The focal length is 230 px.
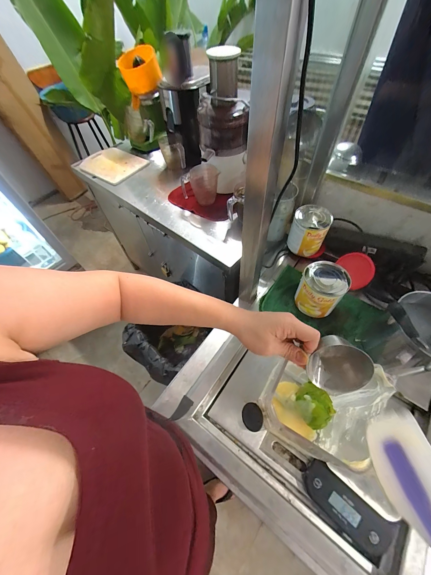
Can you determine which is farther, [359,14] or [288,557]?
[288,557]

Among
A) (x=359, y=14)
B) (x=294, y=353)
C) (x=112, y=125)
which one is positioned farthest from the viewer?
(x=112, y=125)

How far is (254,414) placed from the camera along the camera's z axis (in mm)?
309

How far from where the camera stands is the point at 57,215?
7.584 ft

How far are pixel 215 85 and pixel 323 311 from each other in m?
0.689

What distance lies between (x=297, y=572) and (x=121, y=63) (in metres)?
2.269

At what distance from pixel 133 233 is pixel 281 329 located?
1353mm

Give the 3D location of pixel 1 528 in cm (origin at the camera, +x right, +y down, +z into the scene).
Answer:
(-12.4, 13.9, 13.1)

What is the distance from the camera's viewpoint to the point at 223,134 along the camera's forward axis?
0.718 meters

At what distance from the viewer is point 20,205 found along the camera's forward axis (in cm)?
97.3

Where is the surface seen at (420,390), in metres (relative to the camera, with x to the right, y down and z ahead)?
(0.496, 0.248, 0.545)

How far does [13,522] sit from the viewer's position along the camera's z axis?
13.5cm

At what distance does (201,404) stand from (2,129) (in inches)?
109.81

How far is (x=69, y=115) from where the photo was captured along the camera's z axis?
81.84 inches

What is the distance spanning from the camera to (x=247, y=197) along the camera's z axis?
1.261 feet

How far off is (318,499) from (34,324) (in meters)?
0.539

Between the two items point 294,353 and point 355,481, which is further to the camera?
point 355,481

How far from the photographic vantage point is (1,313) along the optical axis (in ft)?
0.589

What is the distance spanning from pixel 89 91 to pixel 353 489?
6.615 ft

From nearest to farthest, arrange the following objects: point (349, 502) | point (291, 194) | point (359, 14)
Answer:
point (359, 14) → point (349, 502) → point (291, 194)

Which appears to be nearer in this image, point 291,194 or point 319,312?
point 319,312

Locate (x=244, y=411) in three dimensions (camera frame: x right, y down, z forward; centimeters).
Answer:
(4.0, 17.1, 31.2)

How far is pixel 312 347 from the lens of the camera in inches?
10.79
